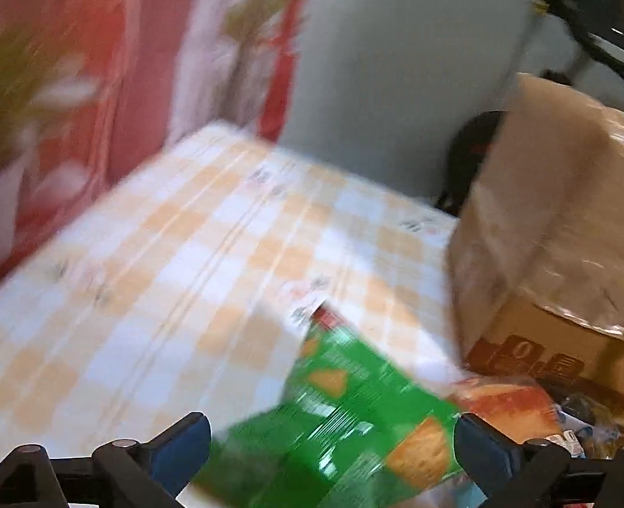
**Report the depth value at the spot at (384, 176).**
Approx. 162.9 centimetres.

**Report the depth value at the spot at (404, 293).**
Approx. 38.8 centimetres.

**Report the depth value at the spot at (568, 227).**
Approx. 24.2 centimetres.

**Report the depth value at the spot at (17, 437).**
Approx. 18.6 centimetres.

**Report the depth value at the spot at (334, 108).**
Approx. 132.2 centimetres.

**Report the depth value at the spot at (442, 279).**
Approx. 42.4 centimetres.

